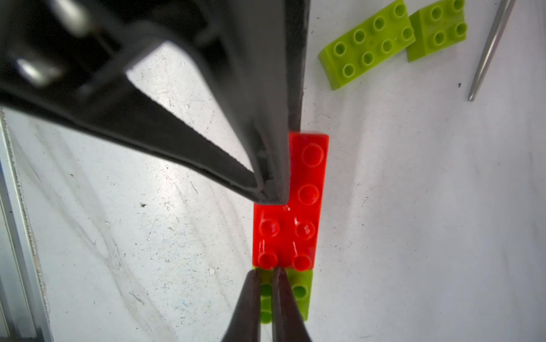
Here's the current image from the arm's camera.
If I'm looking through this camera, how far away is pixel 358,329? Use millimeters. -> The z-distance from the camera to pixel 358,329 is 229 mm.
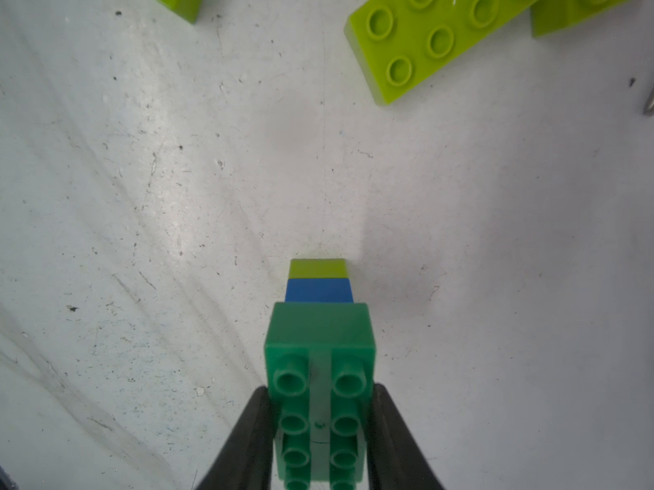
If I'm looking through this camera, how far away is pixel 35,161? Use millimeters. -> The z-distance from the camera to pixel 35,161 is 128 mm.
